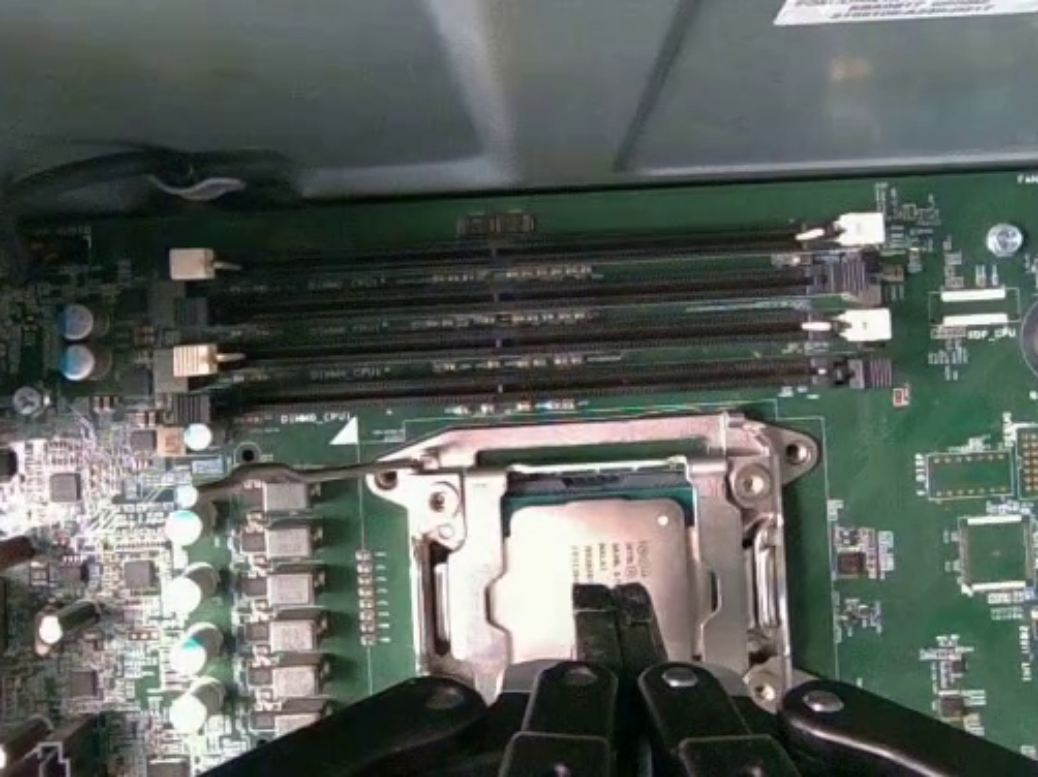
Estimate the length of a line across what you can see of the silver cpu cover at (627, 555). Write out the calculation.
Actual size ~ 8.2 cm
Endpoints: (412, 550), (782, 560)
Apparent size = sqrt((782 - 412)**2 + (560 - 550)**2) = 370 px
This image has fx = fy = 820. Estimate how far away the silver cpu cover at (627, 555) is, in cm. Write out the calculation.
Depth = focal length * actual size / apparent size = 820 * 8.2 / 370 = 18.2 cm
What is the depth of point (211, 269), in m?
0.173
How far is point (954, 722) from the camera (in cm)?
18.6
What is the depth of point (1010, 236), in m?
0.189
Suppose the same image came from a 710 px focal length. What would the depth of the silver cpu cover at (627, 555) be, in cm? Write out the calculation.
Depth = focal length * actual size / apparent size = 710 * 8.2 / 370 = 15.7 cm
